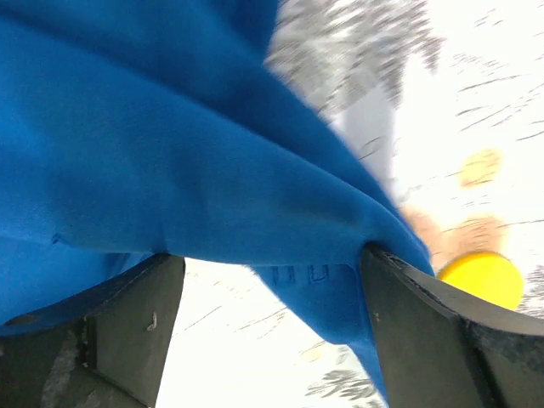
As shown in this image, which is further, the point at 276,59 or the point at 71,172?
the point at 276,59

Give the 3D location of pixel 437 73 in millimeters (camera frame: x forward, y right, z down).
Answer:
(161, 73, -58)

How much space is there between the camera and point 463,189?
184mm

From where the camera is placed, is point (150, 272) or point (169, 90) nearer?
point (150, 272)

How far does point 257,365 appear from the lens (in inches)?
8.30

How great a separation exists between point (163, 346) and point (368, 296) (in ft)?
0.251

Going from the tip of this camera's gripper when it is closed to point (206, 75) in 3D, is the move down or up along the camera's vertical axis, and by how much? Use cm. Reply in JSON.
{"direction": "up", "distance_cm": 6.7}

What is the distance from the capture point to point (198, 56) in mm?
135

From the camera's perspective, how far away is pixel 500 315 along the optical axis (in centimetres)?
7.7

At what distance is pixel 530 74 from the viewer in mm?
166

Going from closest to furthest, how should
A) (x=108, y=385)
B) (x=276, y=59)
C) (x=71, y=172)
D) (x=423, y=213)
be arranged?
1. (x=108, y=385)
2. (x=71, y=172)
3. (x=276, y=59)
4. (x=423, y=213)

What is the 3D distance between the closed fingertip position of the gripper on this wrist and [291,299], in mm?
30

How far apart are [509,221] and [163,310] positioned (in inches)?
7.07

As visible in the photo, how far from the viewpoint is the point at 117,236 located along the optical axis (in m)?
0.138

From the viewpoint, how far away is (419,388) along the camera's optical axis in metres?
0.091

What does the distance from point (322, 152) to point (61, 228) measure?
106 mm

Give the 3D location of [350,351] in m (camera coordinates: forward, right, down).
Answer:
(0.214, 0.046, 0.087)

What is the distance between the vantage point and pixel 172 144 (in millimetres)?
132

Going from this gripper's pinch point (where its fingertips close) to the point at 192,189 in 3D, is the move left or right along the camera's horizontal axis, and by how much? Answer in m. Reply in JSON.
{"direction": "left", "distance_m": 0.028}

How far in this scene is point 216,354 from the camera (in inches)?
8.07

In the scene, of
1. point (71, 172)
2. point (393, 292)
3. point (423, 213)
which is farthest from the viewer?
point (423, 213)

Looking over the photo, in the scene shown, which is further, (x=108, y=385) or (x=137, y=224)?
(x=137, y=224)

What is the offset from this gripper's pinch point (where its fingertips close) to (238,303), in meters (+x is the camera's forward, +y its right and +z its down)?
(0.044, -0.017, 0.034)

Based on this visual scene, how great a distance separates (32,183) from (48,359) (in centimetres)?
9.4

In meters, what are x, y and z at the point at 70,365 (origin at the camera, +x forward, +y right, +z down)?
(0.068, -0.038, 0.030)

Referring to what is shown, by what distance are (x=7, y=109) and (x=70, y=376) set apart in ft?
0.337

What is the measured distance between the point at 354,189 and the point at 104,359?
10.0 centimetres
